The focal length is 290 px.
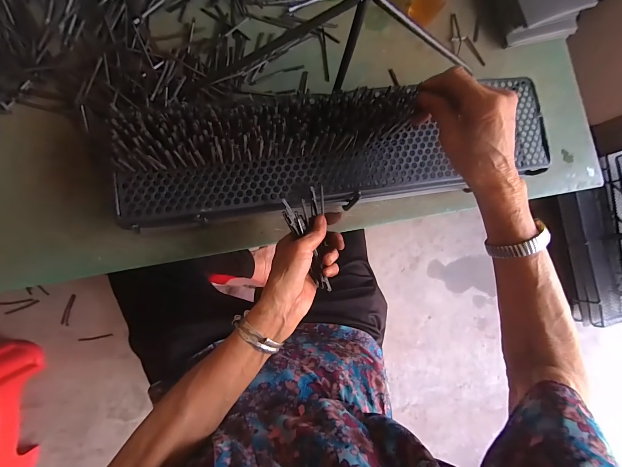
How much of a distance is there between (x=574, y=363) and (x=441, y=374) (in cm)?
95.5

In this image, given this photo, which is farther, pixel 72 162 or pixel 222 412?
pixel 72 162

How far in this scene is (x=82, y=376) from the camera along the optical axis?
902mm

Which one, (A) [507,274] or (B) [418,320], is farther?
(B) [418,320]

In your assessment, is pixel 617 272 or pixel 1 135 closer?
pixel 1 135

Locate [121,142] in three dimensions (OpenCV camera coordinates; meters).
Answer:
(-0.216, -0.104, 0.329)

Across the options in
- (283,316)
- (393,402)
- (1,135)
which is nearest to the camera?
(283,316)

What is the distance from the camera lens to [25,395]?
83.1cm

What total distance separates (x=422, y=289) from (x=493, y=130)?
3.146 feet

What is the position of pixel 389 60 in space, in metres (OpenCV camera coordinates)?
(0.140, -0.309, 0.515)

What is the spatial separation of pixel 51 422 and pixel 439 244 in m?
1.416

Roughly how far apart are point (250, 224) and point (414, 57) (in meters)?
0.416

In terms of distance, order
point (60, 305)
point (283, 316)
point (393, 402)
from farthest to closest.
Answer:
point (393, 402), point (60, 305), point (283, 316)

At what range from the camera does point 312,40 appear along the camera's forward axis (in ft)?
1.618

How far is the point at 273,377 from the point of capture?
0.366 m

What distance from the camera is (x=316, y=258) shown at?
0.366 meters

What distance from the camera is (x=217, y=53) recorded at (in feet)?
1.526

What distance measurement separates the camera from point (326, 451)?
0.246 meters

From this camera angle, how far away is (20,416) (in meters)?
0.801

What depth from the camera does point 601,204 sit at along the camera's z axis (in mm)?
1263

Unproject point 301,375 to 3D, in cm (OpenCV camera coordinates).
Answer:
(-1.2, 18.0, 36.6)

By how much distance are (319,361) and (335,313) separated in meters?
0.131

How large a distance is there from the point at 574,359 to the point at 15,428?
4.122 ft
